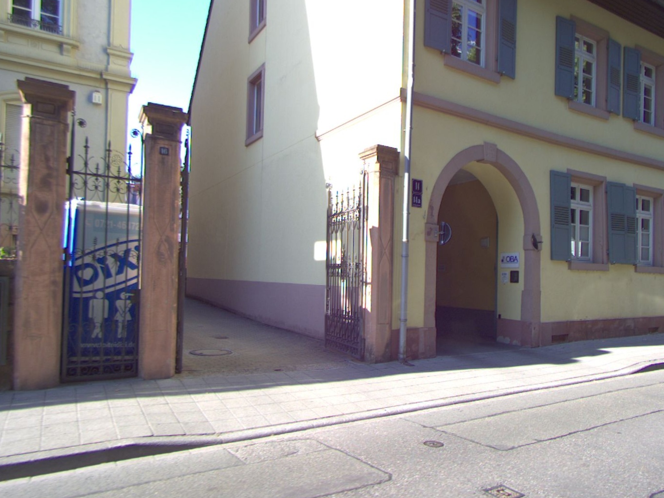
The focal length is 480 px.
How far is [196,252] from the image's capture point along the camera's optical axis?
19.3m

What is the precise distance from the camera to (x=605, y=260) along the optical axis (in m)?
11.4

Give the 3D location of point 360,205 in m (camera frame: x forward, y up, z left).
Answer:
(8.10, 0.70, -0.48)

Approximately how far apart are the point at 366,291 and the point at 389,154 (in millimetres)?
2274

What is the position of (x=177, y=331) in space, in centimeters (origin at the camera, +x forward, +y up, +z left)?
(648, -109, 210)

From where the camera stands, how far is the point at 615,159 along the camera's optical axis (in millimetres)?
11808

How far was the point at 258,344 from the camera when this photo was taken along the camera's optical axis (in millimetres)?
9010

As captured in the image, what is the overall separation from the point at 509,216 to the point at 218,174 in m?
10.6

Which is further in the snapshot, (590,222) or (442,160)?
(590,222)

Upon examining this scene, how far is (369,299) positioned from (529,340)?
4.26m

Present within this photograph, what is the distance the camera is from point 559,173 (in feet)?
34.6

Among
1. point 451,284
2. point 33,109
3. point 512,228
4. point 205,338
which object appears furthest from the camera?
point 451,284

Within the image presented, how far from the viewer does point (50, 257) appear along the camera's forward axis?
5.65m

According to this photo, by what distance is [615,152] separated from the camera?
1172 cm

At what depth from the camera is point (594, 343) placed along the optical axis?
31.6 ft

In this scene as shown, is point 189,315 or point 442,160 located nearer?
point 442,160

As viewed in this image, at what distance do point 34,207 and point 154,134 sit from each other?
1.65 metres

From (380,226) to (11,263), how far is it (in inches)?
204

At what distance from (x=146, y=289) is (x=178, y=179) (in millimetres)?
1547

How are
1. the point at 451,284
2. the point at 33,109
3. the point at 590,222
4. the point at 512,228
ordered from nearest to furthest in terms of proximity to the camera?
the point at 33,109, the point at 512,228, the point at 590,222, the point at 451,284

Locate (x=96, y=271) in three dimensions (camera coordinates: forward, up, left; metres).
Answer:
(6.41, -0.29, 3.14)

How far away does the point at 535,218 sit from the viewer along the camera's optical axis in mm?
10146
